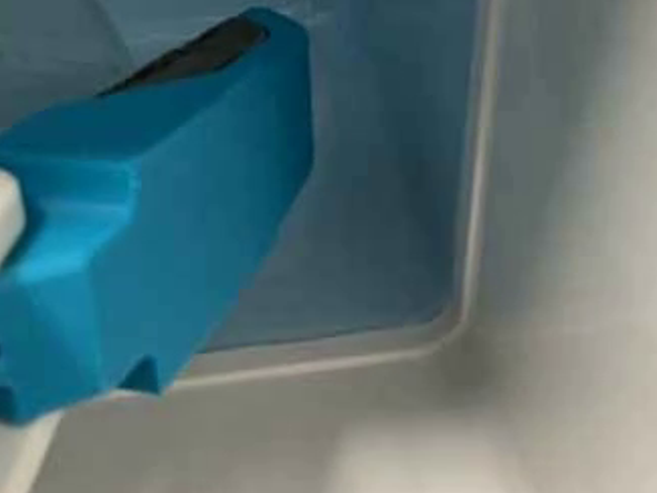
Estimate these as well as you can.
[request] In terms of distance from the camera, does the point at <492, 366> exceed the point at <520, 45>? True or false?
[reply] true
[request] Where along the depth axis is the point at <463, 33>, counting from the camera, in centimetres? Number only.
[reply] 15.4
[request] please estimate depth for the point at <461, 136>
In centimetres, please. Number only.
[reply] 16.1
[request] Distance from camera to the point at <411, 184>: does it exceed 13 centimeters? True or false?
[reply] true
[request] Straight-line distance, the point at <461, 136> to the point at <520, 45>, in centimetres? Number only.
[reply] 2.8
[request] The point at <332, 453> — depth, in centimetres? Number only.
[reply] 16.8
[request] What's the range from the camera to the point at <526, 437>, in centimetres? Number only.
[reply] 15.3
